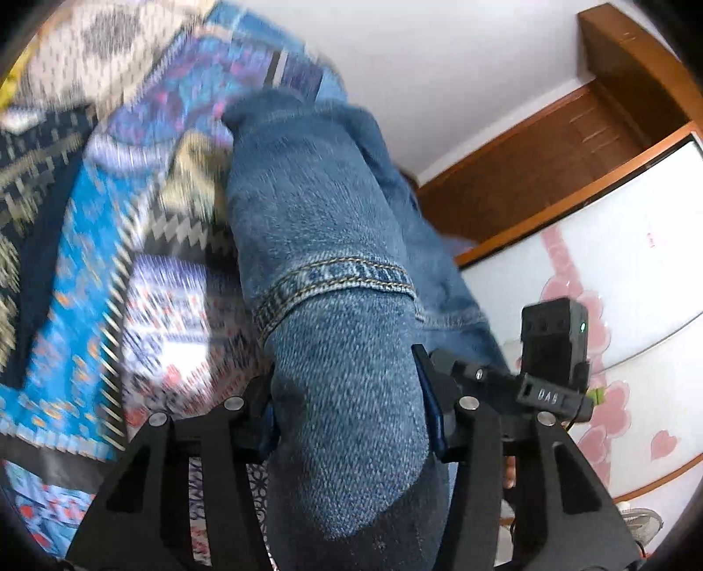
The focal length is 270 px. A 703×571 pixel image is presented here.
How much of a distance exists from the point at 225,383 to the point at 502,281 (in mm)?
1271

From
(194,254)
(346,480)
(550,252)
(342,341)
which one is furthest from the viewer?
(550,252)

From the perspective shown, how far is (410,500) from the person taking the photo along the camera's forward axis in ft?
0.209

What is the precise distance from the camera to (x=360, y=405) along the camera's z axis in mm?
75

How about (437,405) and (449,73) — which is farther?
(449,73)

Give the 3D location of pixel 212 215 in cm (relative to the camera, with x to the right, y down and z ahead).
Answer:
(-11.3, -5.5, 19.4)

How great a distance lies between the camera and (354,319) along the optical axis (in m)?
0.090

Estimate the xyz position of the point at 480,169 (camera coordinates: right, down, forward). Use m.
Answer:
(0.987, -0.876, 1.792)

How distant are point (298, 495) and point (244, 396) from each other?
0.038 metres

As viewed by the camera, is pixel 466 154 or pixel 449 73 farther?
pixel 466 154

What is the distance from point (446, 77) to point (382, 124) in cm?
54.2

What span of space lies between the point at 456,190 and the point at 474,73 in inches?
37.94

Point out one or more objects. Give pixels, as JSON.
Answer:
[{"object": "blue denim jeans", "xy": [316, 220]}]

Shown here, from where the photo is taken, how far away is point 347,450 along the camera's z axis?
6.8cm

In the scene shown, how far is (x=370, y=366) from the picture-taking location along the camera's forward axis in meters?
0.083

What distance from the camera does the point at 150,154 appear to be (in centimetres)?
20.3

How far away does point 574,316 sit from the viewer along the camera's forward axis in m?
0.180

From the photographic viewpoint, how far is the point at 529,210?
4.989 ft
